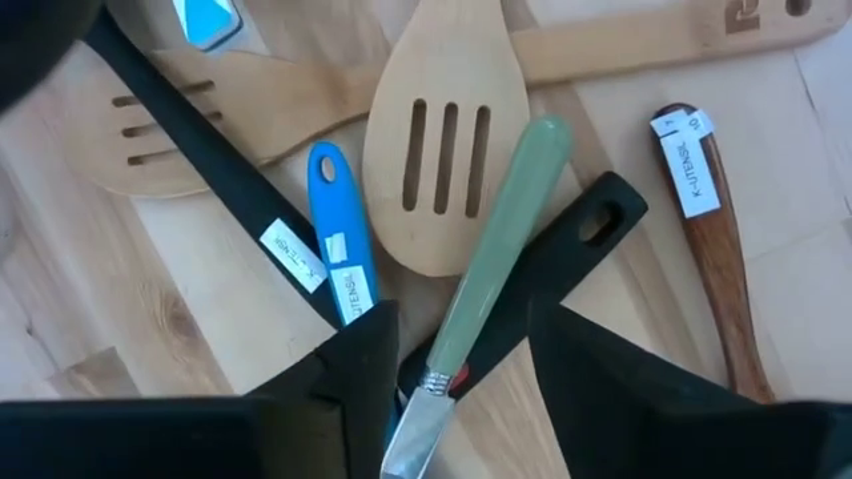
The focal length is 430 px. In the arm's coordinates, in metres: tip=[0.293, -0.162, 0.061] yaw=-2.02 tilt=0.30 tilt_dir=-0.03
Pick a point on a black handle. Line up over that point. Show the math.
Black handle: at (559, 260)
Spot straight below the gripper: (473, 288)
Error right in the picture ≈ 0.031 m
Error up in the picture ≈ 0.008 m
Picture right, in the arm's axes = (cos(yaw), sin(yaw)) = (cos(-2.02), sin(-2.02)) = (-0.434, -0.901)
Picture up, in the arm's axes = (-sin(yaw), cos(yaw)) = (0.901, -0.434)
Move = error right * picture right + error up * picture up = 0.031 * (-0.434, -0.901) + 0.008 * (0.901, -0.434) = (-0.006, -0.031) m
Goal = tip + move = (0.293, -0.162) + (-0.006, -0.031) = (0.287, -0.193) m
Distance to move = sqrt((-0.006)^2 + (-0.031)^2) = 0.032 m
Lined up to begin with (within 0.02 m)? 0.032 >= 0.02, so no
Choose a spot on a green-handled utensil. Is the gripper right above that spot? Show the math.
Green-handled utensil: at (497, 246)
Spot straight below the gripper: (473, 288)
Error right in the picture ≈ 0.007 m
Error up in the picture ≈ 0.015 m
Picture right, in the arm's axes = (cos(yaw), sin(yaw)) = (cos(-2.02), sin(-2.02)) = (-0.434, -0.901)
Picture up, in the arm's axes = (-sin(yaw), cos(yaw)) = (0.901, -0.434)
Move = error right * picture right + error up * picture up = 0.007 * (-0.434, -0.901) + 0.015 * (0.901, -0.434) = (0.010, -0.013) m
Goal = tip + move = (0.293, -0.162) + (0.010, -0.013) = (0.303, -0.175) m
Distance to move = sqrt(0.010^2 + (-0.013)^2) = 0.016 m
Lined up (within 0.02 m)? 0.016 < 0.02, so yes
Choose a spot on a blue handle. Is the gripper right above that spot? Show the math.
Blue handle: at (338, 254)
Spot straight below the gripper: (473, 288)
Error right in the picture ≈ -0.047 m
Error up in the picture ≈ 0.012 m
Picture right, in the arm's axes = (cos(yaw), sin(yaw)) = (cos(-2.02), sin(-2.02)) = (-0.434, -0.901)
Picture up, in the arm's axes = (-sin(yaw), cos(yaw)) = (0.901, -0.434)
Move = error right * picture right + error up * picture up = -0.047 * (-0.434, -0.901) + 0.012 * (0.901, -0.434) = (0.031, 0.037) m
Goal = tip + move = (0.293, -0.162) + (0.031, 0.037) = (0.324, -0.125) m
Distance to move = sqrt(0.031^2 + 0.037^2) = 0.048 m
Lined up (within 0.02 m)? 0.048 >= 0.02, so no
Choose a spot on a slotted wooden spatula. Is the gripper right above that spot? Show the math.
Slotted wooden spatula: at (439, 148)
Spot straight below the gripper: (473, 288)
Error right in the picture ≈ -0.013 m
Error up in the picture ≈ 0.050 m
Picture right, in the arm's axes = (cos(yaw), sin(yaw)) = (cos(-2.02), sin(-2.02)) = (-0.434, -0.901)
Picture up, in the arm's axes = (-sin(yaw), cos(yaw)) = (0.901, -0.434)
Move = error right * picture right + error up * picture up = -0.013 * (-0.434, -0.901) + 0.050 * (0.901, -0.434) = (0.051, -0.010) m
Goal = tip + move = (0.293, -0.162) + (0.051, -0.010) = (0.344, -0.172) m
Distance to move = sqrt(0.051^2 + (-0.010)^2) = 0.052 m
Lined up (within 0.02 m)? 0.052 >= 0.02, so no
